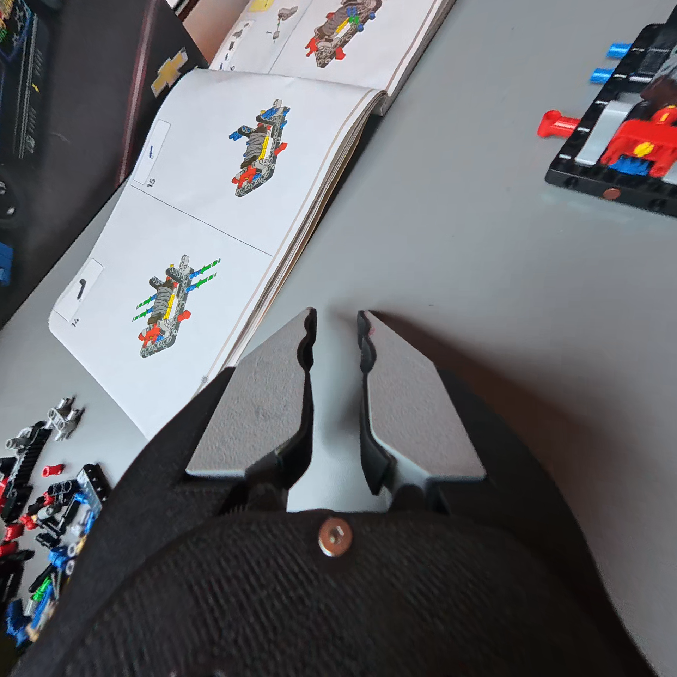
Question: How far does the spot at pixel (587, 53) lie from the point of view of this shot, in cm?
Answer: approximately 14.9 centimetres

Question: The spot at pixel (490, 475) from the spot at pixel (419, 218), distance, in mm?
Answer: approximately 137 millimetres

